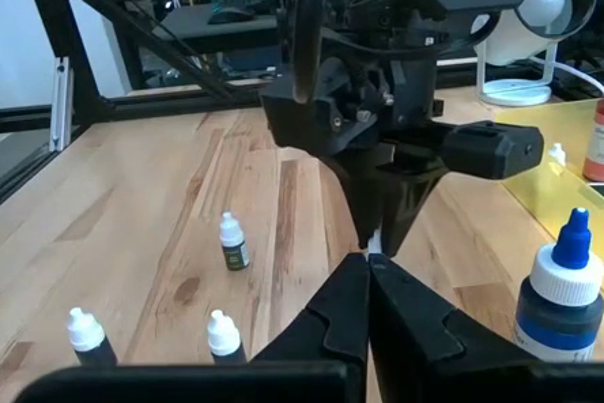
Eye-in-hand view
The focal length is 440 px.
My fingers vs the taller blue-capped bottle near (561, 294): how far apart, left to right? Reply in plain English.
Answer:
8.8 cm to the right to line up with the taller blue-capped bottle near (561, 294).
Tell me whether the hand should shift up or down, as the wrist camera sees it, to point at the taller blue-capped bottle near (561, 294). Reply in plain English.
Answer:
Shift down.
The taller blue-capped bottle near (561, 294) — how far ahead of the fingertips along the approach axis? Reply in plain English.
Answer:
6.0 cm forward.
